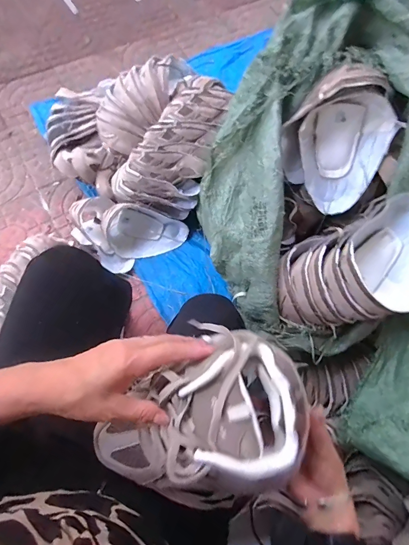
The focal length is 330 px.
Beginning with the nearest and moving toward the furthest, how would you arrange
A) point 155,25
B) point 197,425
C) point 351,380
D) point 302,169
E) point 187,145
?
point 197,425 → point 302,169 → point 351,380 → point 187,145 → point 155,25

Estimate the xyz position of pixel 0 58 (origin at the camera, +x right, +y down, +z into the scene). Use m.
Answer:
(-0.776, -0.817, 1.272)

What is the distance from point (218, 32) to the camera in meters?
1.380

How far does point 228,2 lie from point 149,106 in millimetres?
945

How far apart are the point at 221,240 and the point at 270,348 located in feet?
1.343

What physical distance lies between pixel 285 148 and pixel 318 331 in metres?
0.369

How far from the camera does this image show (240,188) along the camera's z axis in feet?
2.239

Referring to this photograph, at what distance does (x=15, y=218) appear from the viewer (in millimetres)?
1063

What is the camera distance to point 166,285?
994mm

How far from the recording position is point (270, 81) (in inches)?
23.41

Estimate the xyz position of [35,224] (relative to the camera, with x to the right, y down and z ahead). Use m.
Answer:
(-0.537, -0.153, 1.064)

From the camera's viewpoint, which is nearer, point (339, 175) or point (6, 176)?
point (339, 175)

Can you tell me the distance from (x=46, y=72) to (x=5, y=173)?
1.580 feet

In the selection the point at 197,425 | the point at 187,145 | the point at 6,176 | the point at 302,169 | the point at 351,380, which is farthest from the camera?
the point at 6,176

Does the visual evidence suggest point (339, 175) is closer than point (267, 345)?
No

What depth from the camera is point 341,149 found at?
0.653 m

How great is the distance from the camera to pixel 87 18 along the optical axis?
137.9cm

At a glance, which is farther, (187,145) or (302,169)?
(187,145)

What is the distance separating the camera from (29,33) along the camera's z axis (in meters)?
1.316

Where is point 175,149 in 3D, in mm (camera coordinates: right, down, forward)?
(-74, -324, 860)

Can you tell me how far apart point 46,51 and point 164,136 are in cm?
87.4

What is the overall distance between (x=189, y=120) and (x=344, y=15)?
42.9 centimetres

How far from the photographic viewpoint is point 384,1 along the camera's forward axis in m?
0.510
